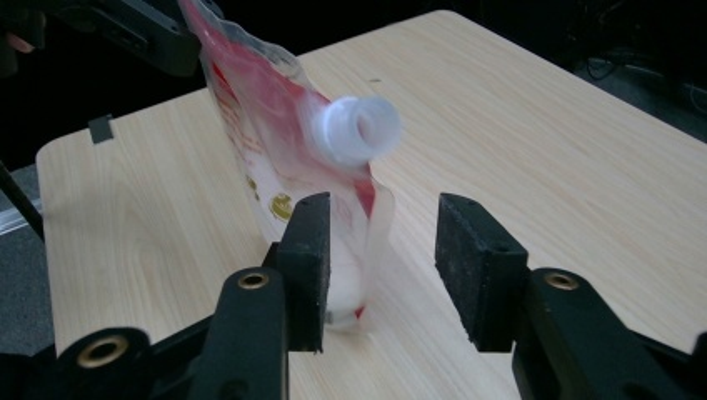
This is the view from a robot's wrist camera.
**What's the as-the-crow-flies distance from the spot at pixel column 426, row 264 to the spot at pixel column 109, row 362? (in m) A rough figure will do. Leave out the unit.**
0.26

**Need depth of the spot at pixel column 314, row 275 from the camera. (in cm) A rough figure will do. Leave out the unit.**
7

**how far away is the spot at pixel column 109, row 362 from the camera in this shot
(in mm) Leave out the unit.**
54

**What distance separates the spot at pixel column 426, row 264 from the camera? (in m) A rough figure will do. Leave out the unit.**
0.29

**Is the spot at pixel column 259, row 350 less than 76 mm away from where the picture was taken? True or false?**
True

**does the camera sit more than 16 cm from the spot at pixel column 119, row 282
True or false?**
True

